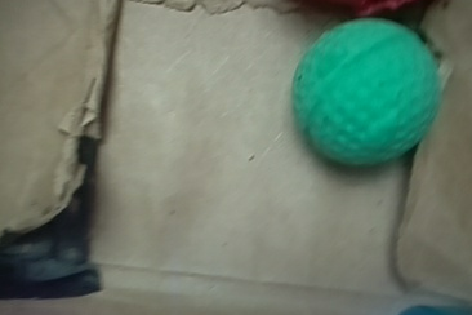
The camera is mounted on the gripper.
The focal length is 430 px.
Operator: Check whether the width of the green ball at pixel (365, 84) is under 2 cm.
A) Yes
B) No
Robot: B
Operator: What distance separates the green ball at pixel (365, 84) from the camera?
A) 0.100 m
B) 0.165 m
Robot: A
